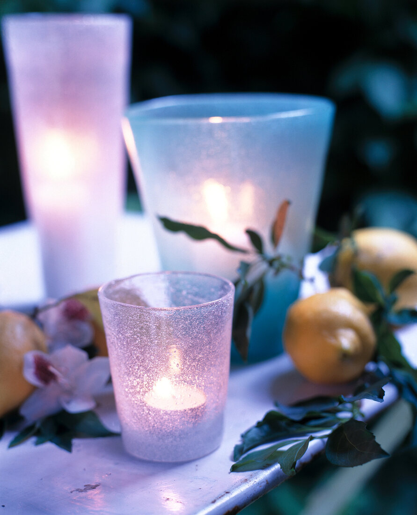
The real width of the small frosted votive glass at x=169, y=361 is roughly 0.069 metres.
Measured across, the yellow lemon at x=329, y=336 comes to 0.060 metres.
The real width of the tall frosted glass candle holder at x=232, y=181 is roughly 0.134 metres.
Judging from the image, the white wax candle at x=174, y=396 is about 0.035 metres long.
